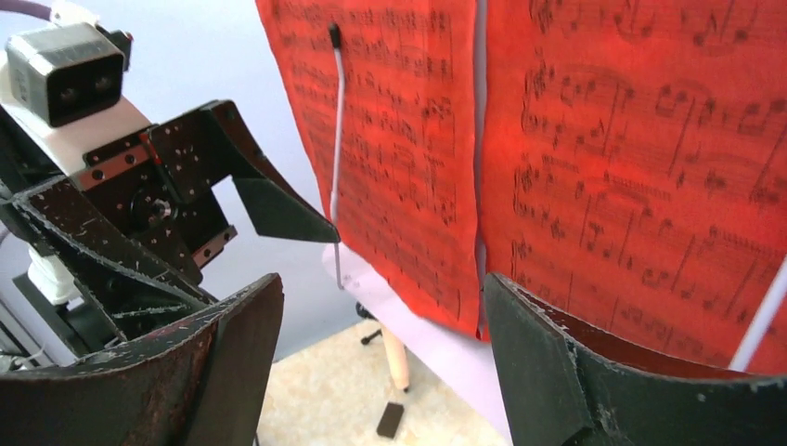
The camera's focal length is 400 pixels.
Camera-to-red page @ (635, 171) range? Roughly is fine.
5 inches.
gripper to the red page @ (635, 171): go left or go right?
Right.
